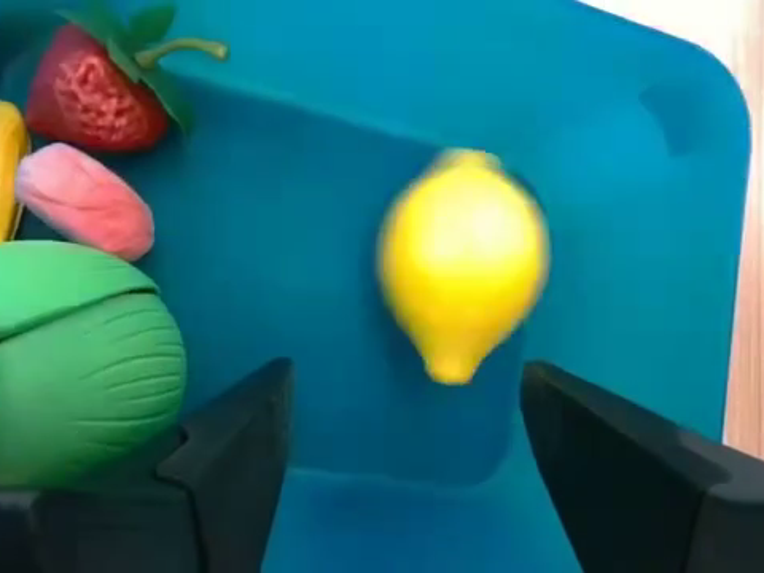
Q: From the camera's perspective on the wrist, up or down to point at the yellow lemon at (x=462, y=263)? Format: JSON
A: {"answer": "up"}
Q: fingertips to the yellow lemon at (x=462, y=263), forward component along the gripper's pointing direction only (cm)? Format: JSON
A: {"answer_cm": 2.8}
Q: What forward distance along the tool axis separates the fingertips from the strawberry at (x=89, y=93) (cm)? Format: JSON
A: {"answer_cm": 3.2}
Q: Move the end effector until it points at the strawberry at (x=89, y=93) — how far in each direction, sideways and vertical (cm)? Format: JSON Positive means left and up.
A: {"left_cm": 7.4, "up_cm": 5.8}
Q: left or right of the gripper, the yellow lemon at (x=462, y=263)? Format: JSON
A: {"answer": "right"}
